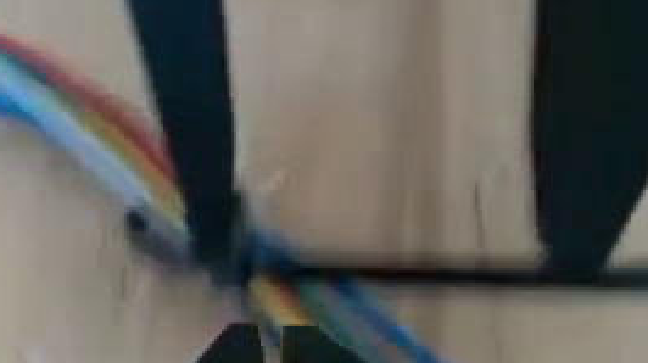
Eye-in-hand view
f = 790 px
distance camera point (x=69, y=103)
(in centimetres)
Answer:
Close to 14.0 centimetres.
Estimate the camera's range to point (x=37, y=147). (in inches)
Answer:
The depth is 5.7 inches.
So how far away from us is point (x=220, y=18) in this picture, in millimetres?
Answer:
I'd estimate 84 millimetres.
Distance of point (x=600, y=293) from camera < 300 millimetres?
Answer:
yes
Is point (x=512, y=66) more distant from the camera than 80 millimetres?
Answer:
yes
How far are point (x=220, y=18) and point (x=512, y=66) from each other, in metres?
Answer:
About 0.100 metres, straight-line.
